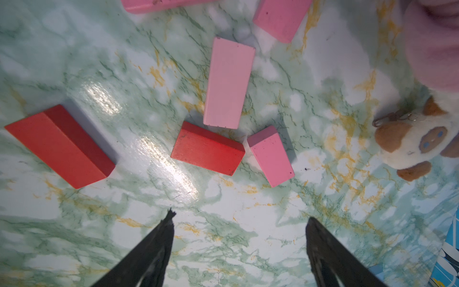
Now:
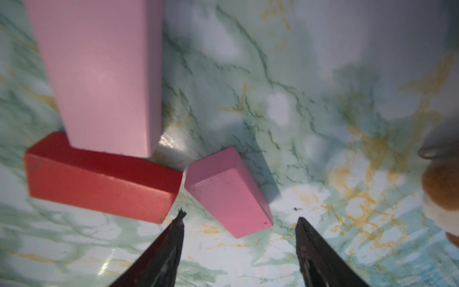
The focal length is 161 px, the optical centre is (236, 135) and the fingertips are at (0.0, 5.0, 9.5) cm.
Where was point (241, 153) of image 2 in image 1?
[275, 129]
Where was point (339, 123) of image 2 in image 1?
[326, 108]
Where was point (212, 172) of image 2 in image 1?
[264, 137]
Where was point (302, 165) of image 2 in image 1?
[308, 136]
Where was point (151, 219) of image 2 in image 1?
[226, 172]
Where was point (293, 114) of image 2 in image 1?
[303, 104]
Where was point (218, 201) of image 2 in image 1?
[266, 156]
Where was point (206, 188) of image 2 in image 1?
[261, 146]
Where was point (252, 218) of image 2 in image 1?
[283, 168]
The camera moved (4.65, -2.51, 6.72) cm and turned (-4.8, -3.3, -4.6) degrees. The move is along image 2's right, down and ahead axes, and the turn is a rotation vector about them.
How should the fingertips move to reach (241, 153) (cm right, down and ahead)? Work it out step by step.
Same point in image 1: (275, 129)
Lens distortion: small
Corrected for the turn = (275, 129) rotated by (4.8, 3.3, 4.6) degrees = (286, 119)
Disparity in x = 286 - 241 = 45 px
Pixels from centre = 286 - 236 = 50 px
Depth = (focal length · move right - pixels from centre · move ahead) / disparity = (161 · 4.65 - 50 · 6.72) / 45 = (748.65 - 336) / 45 = 412.65 / 45 = 9.2 cm
Right of the camera = (x - centre x) · depth / focal length = (241 - 236) · 9.2 / 161 = 0.3 cm
Down from the camera = (y - centre y) · depth / focal length = (153 - 135) · 9.2 / 161 = 1.0 cm
Offset = (right, down, depth) - fingertips = (0.3, 1.0, 9.2) - (0.0, 5.0, 9.5) = (0.3, -4.0, -0.3) cm
Is that point where the fingertips would close? no
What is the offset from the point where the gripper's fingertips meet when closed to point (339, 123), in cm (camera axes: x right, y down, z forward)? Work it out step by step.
Same point in image 1: (326, 108)
Lens distortion: small
Corrected for the turn = (326, 108) rotated by (4.8, 3.3, 4.6) degrees = (343, 101)
Disparity in y = 101 - 123 = -22 px
Pixels from centre = 101 - 135 = -34 px
Depth = (focal length · move down - pixels from centre · move ahead) / disparity = (161 · (-2.51) - (-34) · 6.72) / (-22) = (-404.11 - (-228.48)) / (-22) = -175.63 / (-22) = 8.0 cm
Right of the camera = (x - centre x) · depth / focal length = (339 - 236) · 8.0 / 161 = 5.1 cm
Down from the camera = (y - centre y) · depth / focal length = (123 - 135) · 8.0 / 161 = -0.6 cm
Offset = (right, down, depth) - fingertips = (5.1, -0.6, 8.0) - (0.0, 5.0, 9.5) = (5.1, -5.6, -1.5) cm
Is that point where the fingertips would close? no
